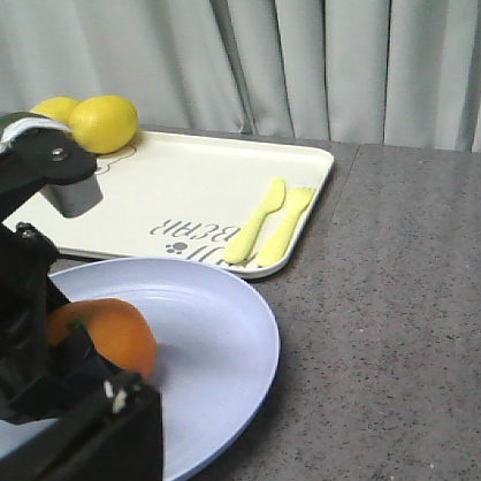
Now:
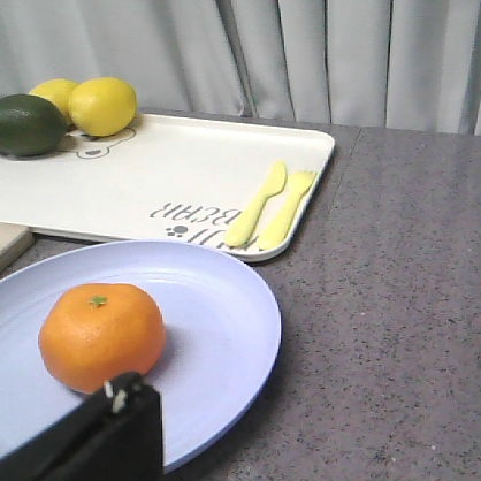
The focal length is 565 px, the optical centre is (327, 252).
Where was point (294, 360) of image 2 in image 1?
[292, 378]
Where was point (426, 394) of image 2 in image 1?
[424, 411]
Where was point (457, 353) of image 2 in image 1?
[455, 370]
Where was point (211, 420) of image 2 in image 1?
[209, 438]
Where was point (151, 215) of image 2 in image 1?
[150, 232]
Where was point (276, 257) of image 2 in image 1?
[275, 273]
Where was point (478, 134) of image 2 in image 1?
[475, 150]
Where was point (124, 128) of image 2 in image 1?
[125, 145]
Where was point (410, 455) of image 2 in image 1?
[408, 473]
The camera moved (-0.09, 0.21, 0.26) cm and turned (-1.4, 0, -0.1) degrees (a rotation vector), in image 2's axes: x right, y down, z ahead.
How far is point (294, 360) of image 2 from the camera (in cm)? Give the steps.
In image 1: (292, 378)
Lens distortion: small
Corrected for the turn = (292, 378) rotated by (1.4, 0, 0.1) degrees = (292, 364)
Disparity in y = 364 − 360 = 4 px, too small to triangulate
Estimated depth ≈ 39.5 cm
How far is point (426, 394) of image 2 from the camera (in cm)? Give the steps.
In image 1: (424, 411)
Lens distortion: small
Corrected for the turn = (424, 411) rotated by (1.4, 0, 0.1) degrees = (423, 396)
Disparity in x = 423 − 426 = -3 px, too small to triangulate
Estimated depth ≈ 37.1 cm
